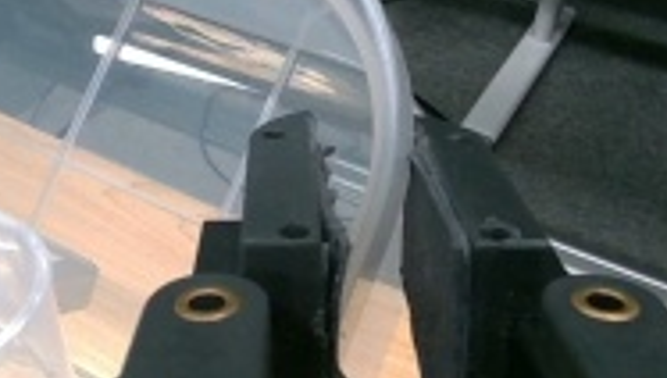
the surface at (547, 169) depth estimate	135.1 cm
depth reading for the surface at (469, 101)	146.8 cm
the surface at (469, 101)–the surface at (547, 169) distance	20.8 cm
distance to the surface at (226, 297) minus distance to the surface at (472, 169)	-2.1 cm
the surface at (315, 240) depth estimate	8.1 cm
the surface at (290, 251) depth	8.0 cm
